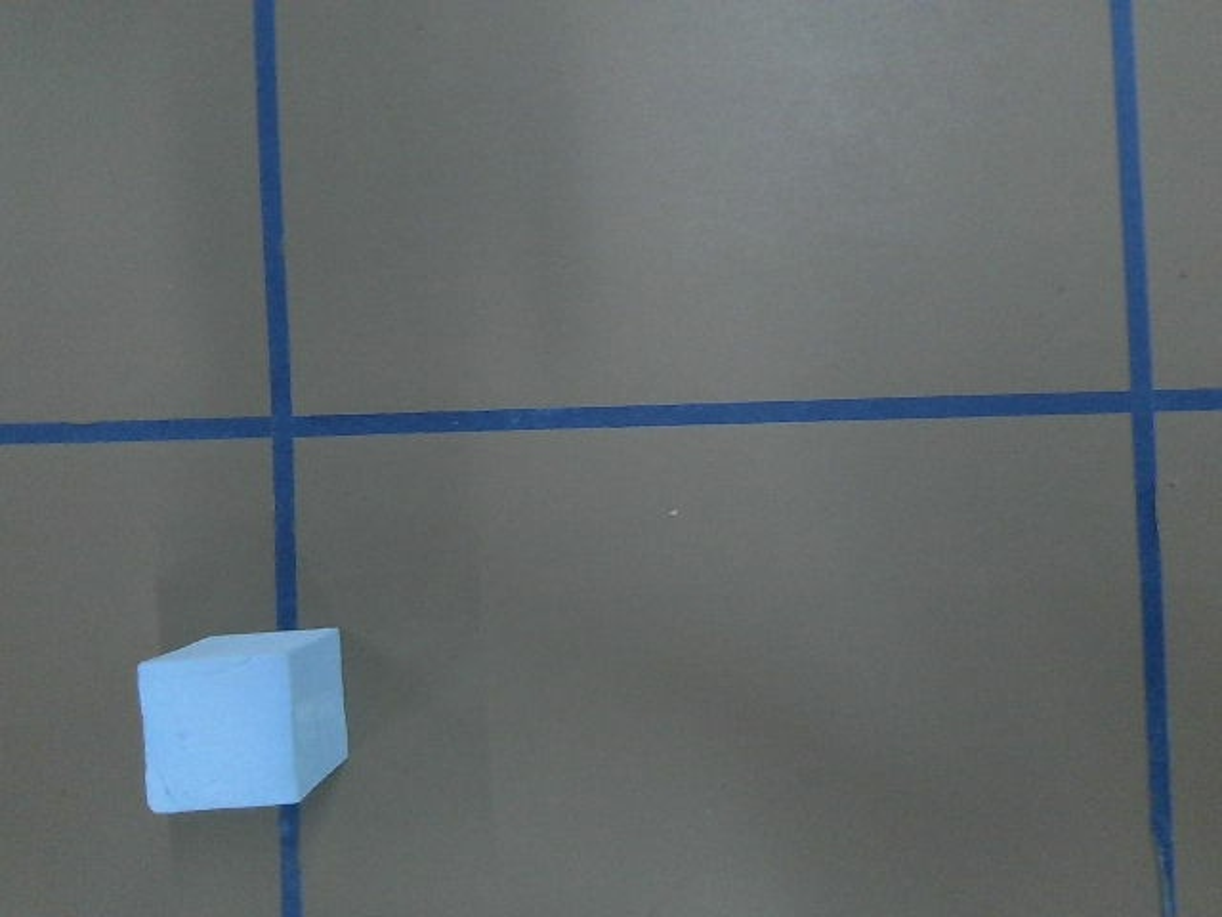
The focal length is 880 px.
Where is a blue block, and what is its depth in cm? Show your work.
Pixel: (243, 707)
Edge pixels: (143, 728), (345, 713)
Span in the image = sqrt((345 - 143)^2 + (728 - 713)^2) = 203 px
Real span: about 8.3 cm
Distance = focal length * real span / span in the image = 880 * 8.3 / 203 = 36.0 cm
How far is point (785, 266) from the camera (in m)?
0.405
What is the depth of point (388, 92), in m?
0.411
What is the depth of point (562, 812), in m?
0.404
